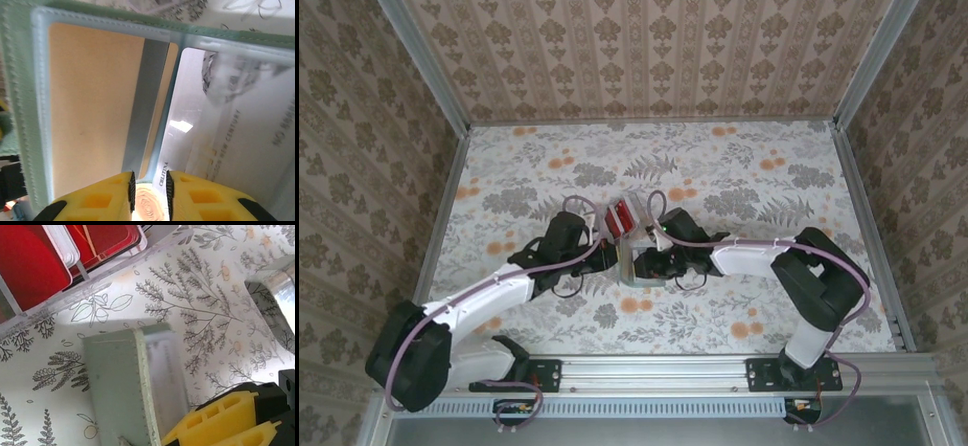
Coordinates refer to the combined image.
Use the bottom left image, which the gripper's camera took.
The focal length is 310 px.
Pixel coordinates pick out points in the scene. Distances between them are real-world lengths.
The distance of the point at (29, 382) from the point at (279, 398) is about 5 in.
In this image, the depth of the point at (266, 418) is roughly 6 in.
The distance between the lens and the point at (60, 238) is 5 in.
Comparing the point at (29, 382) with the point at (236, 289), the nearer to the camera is the point at (29, 382).
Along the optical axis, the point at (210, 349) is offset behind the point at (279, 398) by 4 in.
